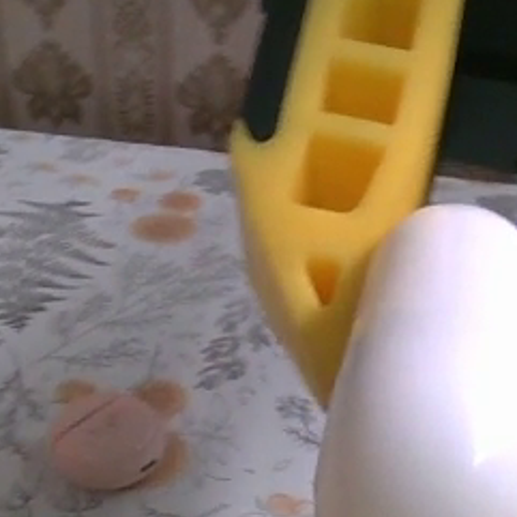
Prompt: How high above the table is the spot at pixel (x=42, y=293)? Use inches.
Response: 0.0 inches

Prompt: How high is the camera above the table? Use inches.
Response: 9.8 inches

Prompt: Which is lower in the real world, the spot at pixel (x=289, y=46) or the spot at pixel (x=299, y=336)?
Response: The spot at pixel (x=299, y=336)

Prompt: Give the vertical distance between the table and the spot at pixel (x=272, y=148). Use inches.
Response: 8.1 inches

